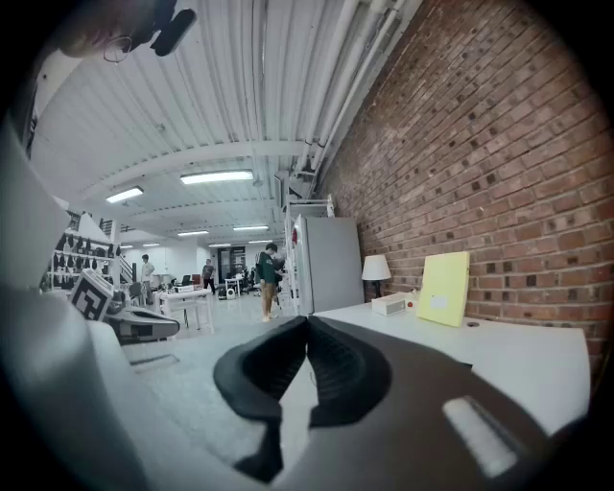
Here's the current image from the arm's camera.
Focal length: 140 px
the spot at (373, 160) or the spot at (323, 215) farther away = The spot at (323, 215).
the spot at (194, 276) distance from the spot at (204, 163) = 3.37 meters.
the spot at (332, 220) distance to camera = 1.27 meters.
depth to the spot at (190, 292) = 1.85 meters.
